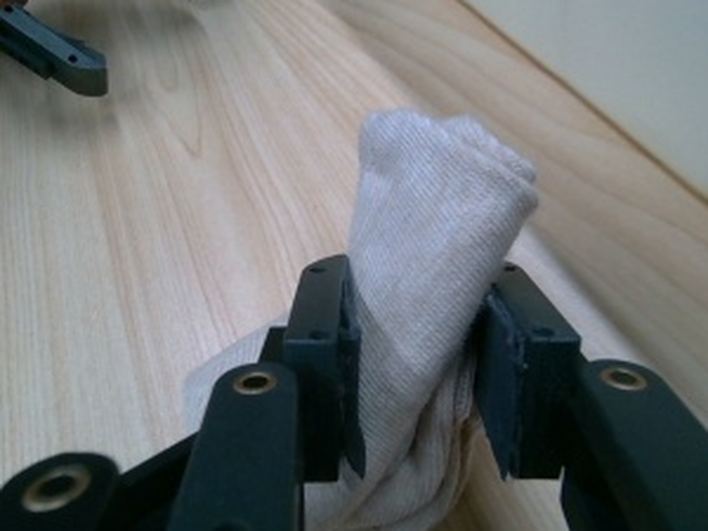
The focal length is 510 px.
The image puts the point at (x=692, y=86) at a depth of 111 millimeters.
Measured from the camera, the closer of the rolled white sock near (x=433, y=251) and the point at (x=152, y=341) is the rolled white sock near (x=433, y=251).
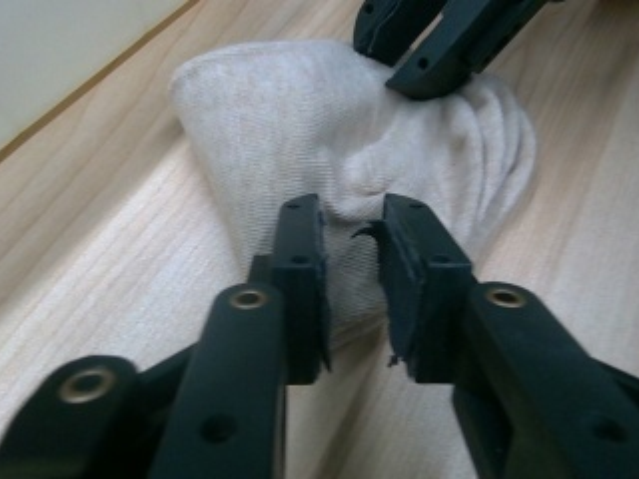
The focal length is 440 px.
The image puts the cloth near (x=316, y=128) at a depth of 103 millimeters.
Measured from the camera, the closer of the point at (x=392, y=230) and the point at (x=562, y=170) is the point at (x=392, y=230).
